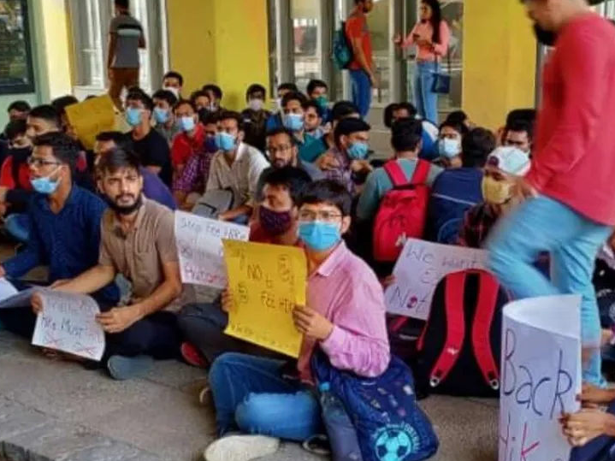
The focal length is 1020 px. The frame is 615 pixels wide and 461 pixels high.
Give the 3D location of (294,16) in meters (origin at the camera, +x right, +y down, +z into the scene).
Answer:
(-0.20, -3.35, 16.16)

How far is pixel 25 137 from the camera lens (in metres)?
8.03

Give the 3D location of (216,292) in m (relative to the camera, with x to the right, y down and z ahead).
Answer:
(-0.54, 0.37, 6.11)

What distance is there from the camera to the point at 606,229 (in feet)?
12.7

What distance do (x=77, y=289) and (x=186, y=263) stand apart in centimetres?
59

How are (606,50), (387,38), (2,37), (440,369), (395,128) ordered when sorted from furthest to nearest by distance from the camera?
(387,38), (2,37), (395,128), (440,369), (606,50)

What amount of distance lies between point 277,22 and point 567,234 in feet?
42.4

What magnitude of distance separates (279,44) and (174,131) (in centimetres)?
720

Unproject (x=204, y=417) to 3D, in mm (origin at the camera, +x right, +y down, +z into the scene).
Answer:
(-444, 811, 4422)

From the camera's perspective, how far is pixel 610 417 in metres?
3.13

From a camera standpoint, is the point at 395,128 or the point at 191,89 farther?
the point at 191,89

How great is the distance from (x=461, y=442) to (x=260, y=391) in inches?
33.2

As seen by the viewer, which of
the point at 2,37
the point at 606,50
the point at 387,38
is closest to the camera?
the point at 606,50

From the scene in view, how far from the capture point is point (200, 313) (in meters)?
4.99

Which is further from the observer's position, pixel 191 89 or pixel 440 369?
pixel 191 89

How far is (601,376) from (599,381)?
0.22 meters

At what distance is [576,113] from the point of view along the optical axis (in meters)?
3.70

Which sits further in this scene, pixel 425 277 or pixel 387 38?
pixel 387 38

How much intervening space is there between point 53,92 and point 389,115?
12268mm

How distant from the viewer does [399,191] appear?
5774 mm

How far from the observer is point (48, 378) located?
500 centimetres

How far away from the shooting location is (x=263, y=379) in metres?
4.21

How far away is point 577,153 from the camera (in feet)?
12.1
